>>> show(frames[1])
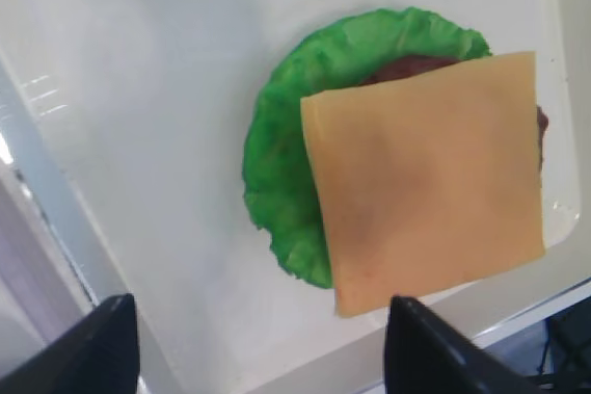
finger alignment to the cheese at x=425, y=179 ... Right: 61 mm and up: 8 mm.
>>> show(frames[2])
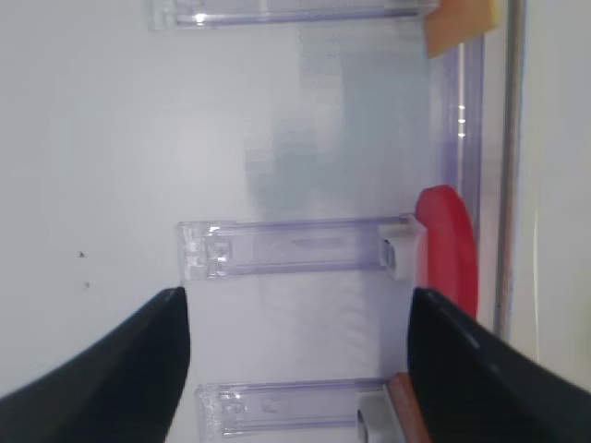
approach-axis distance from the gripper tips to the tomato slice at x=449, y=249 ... 90 mm.
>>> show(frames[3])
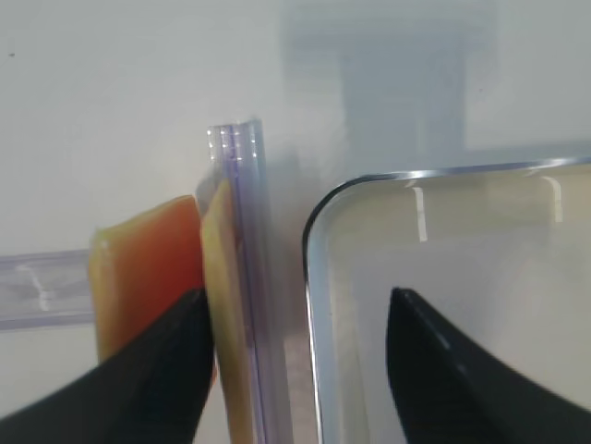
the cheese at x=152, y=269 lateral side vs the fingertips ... Left.
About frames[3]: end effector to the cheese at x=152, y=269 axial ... 9 mm.
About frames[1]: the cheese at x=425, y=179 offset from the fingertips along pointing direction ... 75 mm.
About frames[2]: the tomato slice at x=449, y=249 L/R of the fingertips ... Right.
